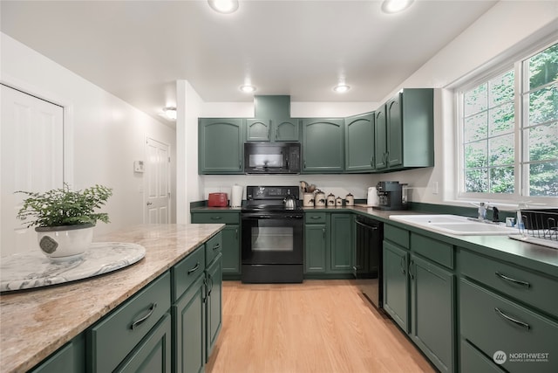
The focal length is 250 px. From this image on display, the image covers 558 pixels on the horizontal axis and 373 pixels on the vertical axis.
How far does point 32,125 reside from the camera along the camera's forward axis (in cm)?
240

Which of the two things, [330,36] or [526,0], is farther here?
[330,36]

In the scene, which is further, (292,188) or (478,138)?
(292,188)

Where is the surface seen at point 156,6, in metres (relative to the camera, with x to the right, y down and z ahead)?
(-0.88, -1.30, 1.78)

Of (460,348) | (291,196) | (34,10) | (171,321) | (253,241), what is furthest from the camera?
(291,196)

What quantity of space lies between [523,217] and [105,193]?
193 centimetres

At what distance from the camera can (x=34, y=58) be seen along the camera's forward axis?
7.79ft

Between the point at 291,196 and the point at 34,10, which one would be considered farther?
the point at 291,196

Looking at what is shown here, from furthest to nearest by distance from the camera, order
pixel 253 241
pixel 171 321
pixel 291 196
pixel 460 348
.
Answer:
pixel 291 196 > pixel 253 241 > pixel 460 348 > pixel 171 321

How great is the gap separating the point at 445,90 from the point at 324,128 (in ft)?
4.96

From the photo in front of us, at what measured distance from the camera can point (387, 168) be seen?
283 centimetres

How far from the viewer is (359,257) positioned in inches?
108

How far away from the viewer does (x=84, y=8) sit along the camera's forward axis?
70.7 inches

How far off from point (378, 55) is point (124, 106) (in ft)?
11.9

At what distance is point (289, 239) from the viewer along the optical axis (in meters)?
3.08

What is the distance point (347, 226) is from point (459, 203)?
1.30 meters

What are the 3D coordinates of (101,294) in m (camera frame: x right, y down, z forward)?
(-0.49, 0.30, 0.68)

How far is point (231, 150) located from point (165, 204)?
246 centimetres

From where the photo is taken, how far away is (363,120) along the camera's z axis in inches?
130

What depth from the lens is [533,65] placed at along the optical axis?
163cm

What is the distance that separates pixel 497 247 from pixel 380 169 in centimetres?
200

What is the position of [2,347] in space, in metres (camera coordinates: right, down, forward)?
(-0.51, 0.30, 0.45)

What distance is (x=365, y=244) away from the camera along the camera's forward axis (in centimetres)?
259
